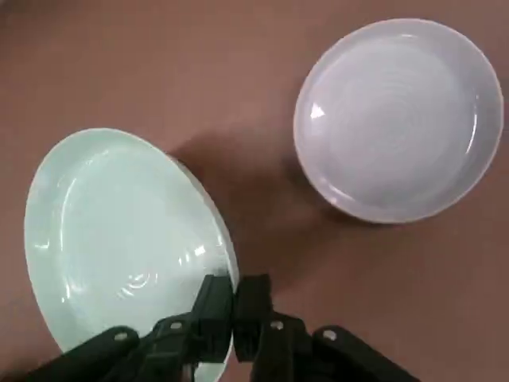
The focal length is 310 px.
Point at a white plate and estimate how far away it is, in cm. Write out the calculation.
Pixel: (398, 119)
Edge pixels: (398, 20), (398, 221)
Size in pixels = 221 − 20 = 201 px
Actual size ≈ 18.5 cm
Depth = focal length × actual size / size in pixels = 310 × 18.5 / 201 = 28.5 cm
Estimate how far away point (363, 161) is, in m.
0.307
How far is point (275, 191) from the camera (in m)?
0.324
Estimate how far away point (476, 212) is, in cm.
30.2
